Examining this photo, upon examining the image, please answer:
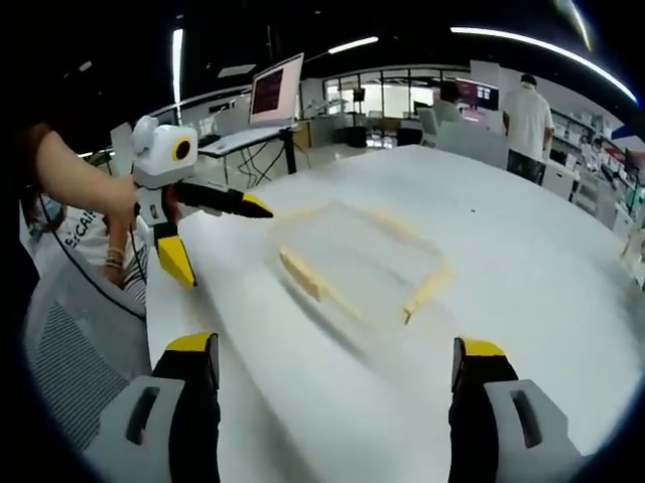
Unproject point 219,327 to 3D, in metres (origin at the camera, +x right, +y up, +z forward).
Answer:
(-0.127, -0.095, 0.210)

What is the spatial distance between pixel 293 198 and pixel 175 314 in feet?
1.142

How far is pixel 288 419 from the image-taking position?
13.1 centimetres

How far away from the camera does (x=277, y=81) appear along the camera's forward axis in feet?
1.801

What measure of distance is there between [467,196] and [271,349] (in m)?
0.518

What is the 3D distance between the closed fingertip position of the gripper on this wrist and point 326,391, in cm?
7.6

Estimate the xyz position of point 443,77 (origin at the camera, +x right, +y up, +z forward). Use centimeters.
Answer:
(264.3, 387.0, 326.1)

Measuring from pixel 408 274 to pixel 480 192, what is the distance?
0.410 meters

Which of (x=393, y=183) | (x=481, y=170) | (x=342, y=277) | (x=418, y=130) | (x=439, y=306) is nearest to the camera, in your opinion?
(x=439, y=306)

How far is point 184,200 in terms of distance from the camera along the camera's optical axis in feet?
0.737

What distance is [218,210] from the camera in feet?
0.824

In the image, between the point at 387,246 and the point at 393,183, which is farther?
the point at 393,183

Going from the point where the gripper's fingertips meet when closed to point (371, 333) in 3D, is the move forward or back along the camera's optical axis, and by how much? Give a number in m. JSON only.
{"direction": "forward", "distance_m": 0.068}

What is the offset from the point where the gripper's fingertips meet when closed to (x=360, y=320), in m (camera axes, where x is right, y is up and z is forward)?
(0.020, -0.023, 0.082)

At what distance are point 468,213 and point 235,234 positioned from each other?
462 mm

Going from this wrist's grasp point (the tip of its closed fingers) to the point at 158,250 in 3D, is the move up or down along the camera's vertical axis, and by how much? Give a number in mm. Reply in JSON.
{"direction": "up", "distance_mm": 51}

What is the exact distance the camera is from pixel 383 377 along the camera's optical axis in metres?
0.157

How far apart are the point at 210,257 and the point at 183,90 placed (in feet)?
20.680

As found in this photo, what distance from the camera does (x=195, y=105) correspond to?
387.8 cm

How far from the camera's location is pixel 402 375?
156 mm

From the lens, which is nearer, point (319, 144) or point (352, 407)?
point (352, 407)

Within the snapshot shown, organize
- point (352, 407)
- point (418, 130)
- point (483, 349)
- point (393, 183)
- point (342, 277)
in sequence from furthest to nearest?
1. point (418, 130)
2. point (393, 183)
3. point (342, 277)
4. point (352, 407)
5. point (483, 349)

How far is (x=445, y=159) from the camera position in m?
0.744

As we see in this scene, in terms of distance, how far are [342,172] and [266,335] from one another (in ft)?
1.732

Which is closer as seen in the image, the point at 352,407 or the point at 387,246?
the point at 352,407

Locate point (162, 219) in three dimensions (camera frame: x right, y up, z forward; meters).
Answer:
(-0.156, 0.024, 0.155)

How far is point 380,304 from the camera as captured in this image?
0.225 metres
